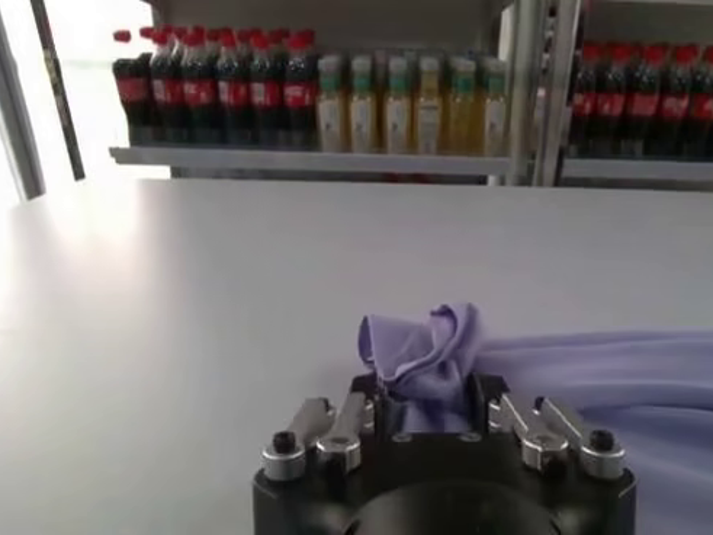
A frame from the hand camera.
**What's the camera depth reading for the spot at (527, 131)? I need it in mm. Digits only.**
875

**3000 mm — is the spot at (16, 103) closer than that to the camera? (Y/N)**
Y.

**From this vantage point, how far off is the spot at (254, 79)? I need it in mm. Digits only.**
954

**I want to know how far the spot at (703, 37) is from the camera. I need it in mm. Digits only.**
946

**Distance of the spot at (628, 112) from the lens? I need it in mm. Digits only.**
895

